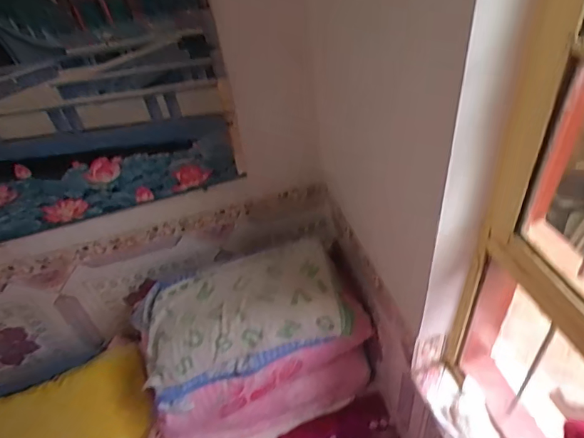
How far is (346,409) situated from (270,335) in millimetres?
434

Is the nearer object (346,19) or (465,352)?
(465,352)

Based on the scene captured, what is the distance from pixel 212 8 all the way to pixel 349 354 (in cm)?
99.7

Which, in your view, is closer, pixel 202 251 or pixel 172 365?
pixel 172 365

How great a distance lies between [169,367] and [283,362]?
12.53 inches

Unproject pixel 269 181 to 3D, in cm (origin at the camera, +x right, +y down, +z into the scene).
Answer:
(-7.0, -11.7, 141.1)

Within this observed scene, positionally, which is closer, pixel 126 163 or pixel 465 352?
pixel 465 352

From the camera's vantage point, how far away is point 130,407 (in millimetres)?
1536

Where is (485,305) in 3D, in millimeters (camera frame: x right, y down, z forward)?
(452, 201, 1026)

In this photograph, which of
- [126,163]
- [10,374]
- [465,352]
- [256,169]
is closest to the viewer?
[465,352]

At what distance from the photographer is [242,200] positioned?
1.421 m

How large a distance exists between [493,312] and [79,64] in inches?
43.32

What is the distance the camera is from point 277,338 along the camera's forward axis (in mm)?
1215

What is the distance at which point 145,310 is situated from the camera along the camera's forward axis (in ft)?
4.548

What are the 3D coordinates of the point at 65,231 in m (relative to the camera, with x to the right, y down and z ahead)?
(-0.635, 0.035, 1.293)

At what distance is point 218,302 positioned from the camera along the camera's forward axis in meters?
1.280

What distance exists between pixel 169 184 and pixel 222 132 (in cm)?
22.5

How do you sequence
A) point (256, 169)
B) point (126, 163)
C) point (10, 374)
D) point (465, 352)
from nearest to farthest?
1. point (465, 352)
2. point (126, 163)
3. point (256, 169)
4. point (10, 374)

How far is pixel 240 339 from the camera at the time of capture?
48.92 inches

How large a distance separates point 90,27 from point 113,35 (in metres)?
0.051

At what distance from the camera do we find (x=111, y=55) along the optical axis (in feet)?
3.558

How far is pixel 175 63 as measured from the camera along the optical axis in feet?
3.673

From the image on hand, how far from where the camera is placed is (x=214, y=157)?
1.306m
